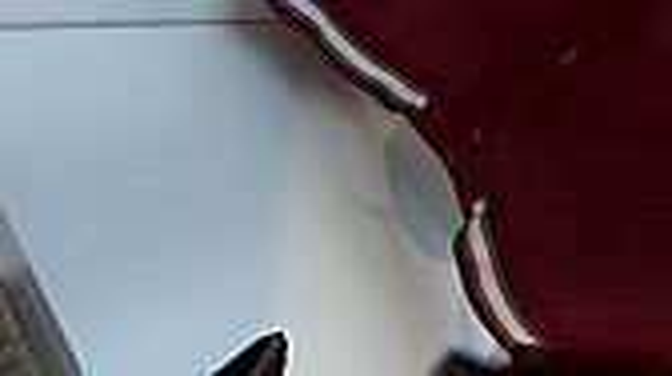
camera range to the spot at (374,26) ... 25.3 cm
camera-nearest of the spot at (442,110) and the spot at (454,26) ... The spot at (454,26)
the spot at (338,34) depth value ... 26.5 cm
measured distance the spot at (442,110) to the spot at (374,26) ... 8.2 cm
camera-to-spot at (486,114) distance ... 26.5 cm
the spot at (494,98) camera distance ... 25.8 cm
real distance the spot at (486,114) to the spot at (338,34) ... 12.4 cm
